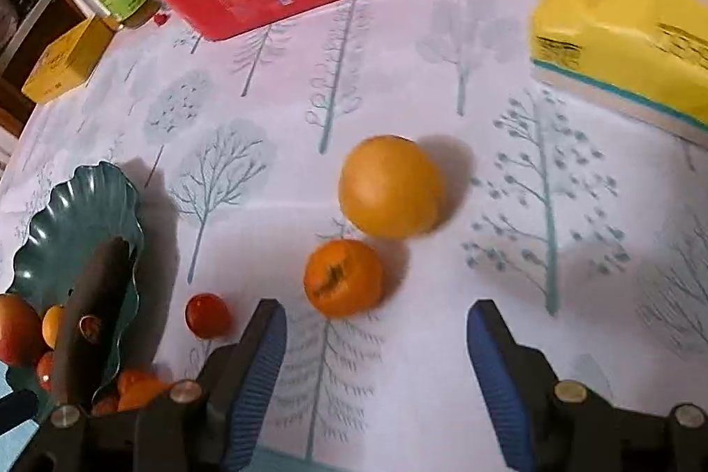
Which one is farther, camera-wise: the persimmon or the plate?
Probably the plate.
Can you estimate how far the large orange at x=391, y=185 is from the yellow tissue pack at x=646, y=60? Give it in cm. No need to be exact.
I get 14 centimetres.
For a two-finger grasp, how wide is the persimmon? Give it in cm. No need to be exact.
I'd estimate 4 centimetres.
dist the plate at x=73, y=226 to the persimmon at x=343, y=276? Give it in cm. No need to be exact.
Best guess: 32 centimetres.
